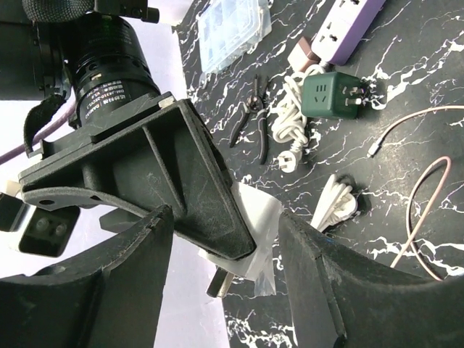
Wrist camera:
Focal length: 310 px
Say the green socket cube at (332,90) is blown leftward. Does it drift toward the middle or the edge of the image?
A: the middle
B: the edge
A: the middle

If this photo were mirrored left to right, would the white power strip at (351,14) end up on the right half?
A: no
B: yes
A: no

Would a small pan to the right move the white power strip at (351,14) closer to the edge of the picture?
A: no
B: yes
A: no

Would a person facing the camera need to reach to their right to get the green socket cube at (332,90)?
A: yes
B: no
B: no

